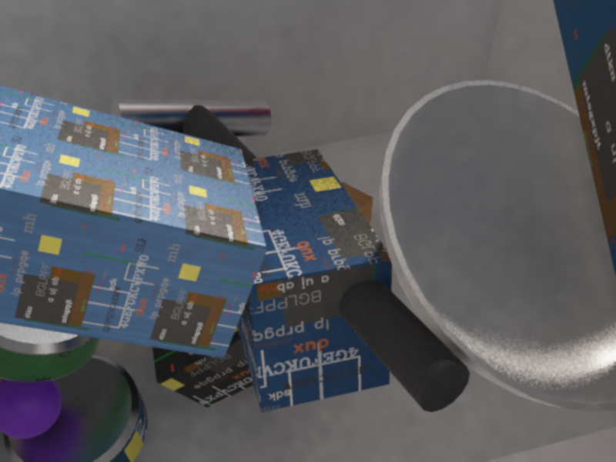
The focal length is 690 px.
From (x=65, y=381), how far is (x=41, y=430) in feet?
0.154

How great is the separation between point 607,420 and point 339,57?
336 millimetres

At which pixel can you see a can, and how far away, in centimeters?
(90, 419), 43.2 centimeters

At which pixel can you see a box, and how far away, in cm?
(308,285), 31.0 cm

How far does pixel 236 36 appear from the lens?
524mm

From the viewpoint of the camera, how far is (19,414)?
39.5 centimetres

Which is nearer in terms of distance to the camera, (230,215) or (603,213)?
(230,215)

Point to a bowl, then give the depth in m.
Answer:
(504, 240), 0.367 m

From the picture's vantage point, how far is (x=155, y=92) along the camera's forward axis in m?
0.544

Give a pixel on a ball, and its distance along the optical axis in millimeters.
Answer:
[28, 407], 396 millimeters

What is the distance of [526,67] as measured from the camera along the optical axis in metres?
0.545

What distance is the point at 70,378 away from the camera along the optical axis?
450 mm

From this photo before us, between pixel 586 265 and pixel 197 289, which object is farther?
pixel 586 265

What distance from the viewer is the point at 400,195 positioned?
13.37 inches

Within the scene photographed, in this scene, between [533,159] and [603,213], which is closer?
[603,213]

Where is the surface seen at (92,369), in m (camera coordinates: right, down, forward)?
(-0.142, 0.091, 0.454)

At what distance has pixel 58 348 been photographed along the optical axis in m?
0.389

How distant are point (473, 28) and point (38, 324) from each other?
0.436 metres

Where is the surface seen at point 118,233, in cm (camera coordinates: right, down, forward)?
(-7.4, 0.1, 26.9)

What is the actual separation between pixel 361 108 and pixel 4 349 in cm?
36.2

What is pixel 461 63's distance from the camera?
60.1 centimetres
